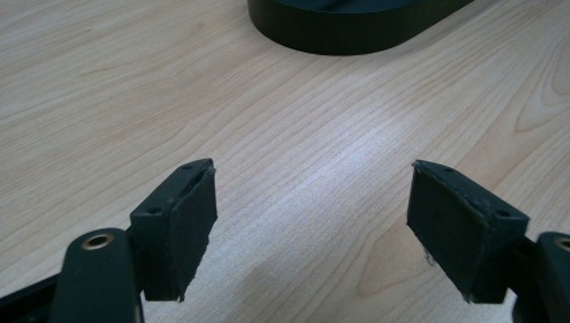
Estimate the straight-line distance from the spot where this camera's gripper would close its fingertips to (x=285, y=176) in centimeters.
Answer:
3.9

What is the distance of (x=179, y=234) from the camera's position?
0.072m

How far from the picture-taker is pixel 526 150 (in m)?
0.154

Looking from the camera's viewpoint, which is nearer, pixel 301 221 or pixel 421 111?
pixel 301 221

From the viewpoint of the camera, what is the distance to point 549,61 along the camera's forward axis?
192 mm

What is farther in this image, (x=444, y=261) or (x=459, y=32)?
(x=459, y=32)

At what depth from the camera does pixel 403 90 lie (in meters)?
0.183

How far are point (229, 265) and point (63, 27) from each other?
25.8 centimetres

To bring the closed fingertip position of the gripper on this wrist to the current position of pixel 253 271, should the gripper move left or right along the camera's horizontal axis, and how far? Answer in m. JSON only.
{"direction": "left", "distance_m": 0.023}

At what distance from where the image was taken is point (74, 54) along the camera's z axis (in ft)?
0.730

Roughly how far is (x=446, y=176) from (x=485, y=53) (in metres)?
0.169

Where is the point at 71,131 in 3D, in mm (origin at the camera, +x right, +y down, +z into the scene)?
(-130, -19, 177)

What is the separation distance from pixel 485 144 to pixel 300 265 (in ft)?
0.392

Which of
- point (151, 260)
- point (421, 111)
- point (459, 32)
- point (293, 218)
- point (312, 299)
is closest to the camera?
point (151, 260)

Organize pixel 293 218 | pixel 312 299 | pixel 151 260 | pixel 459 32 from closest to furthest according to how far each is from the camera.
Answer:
pixel 151 260 → pixel 312 299 → pixel 293 218 → pixel 459 32

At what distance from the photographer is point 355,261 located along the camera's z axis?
125 mm

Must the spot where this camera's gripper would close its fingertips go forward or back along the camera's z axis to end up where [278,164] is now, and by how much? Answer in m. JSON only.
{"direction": "forward", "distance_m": 0.042}

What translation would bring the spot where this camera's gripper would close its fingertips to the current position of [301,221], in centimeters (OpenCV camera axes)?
(-0.2, 2.0, 2.3)

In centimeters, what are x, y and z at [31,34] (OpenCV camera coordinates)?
(-21.2, -10.6, 24.2)

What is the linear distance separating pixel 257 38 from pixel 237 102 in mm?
70

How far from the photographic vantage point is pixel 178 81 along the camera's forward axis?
19.8cm

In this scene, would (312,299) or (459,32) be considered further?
(459,32)

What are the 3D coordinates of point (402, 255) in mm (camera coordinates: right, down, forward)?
(51, 40, 126)

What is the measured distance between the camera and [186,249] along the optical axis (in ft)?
0.249

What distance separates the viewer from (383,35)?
197 millimetres

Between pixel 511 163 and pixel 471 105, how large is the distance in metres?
0.042

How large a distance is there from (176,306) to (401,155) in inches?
5.07
